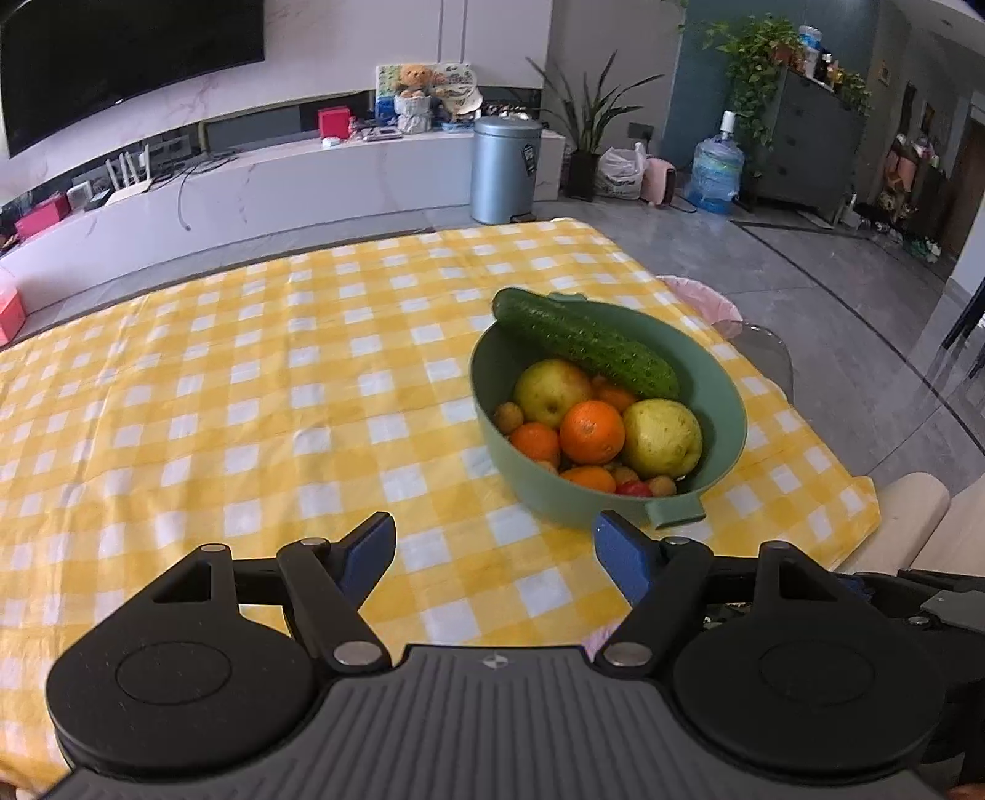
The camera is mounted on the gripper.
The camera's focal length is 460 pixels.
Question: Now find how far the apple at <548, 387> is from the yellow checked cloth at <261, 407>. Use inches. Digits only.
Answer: 9.4

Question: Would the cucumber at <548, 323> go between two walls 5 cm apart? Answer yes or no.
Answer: yes

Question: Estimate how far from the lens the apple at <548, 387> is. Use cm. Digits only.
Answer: 31.8

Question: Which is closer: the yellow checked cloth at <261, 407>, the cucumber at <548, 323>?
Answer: cucumber

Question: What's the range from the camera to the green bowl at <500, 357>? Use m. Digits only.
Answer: 0.329

